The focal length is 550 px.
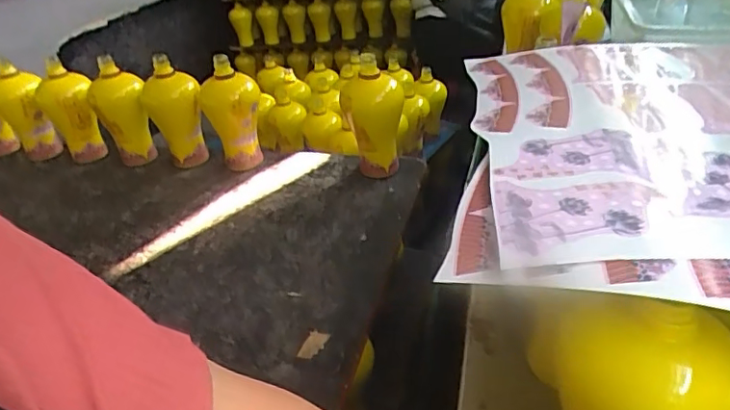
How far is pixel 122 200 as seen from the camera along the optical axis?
96.1cm

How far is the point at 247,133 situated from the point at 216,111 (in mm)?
60

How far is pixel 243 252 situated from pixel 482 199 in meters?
0.48

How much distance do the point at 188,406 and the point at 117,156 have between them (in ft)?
3.05

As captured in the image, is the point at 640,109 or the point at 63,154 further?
the point at 63,154

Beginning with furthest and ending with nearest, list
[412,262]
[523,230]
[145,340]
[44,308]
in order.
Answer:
[412,262], [523,230], [145,340], [44,308]

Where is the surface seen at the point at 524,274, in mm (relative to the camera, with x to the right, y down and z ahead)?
(95, 41, 328)

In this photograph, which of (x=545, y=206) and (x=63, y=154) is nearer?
(x=545, y=206)

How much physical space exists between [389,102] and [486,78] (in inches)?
10.85

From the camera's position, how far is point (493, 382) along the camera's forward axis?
50.1 cm

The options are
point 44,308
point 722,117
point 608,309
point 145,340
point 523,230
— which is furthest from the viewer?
point 722,117

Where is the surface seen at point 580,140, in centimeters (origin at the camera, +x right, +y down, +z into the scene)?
(17.2, -5.2, 44.1)

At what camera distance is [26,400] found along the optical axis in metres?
0.20

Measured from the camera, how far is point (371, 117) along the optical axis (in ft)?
2.79

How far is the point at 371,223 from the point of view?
848 mm

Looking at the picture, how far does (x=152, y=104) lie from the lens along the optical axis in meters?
0.92

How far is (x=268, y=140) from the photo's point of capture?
1.38m

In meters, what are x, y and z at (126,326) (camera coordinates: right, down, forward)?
(-0.107, 0.055, 0.249)

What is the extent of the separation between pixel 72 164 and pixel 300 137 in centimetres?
48.7

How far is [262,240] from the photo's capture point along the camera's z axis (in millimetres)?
830

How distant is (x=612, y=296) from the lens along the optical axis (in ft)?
1.00

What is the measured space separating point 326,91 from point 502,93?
2.659 ft

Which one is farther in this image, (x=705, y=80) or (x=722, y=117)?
(x=705, y=80)
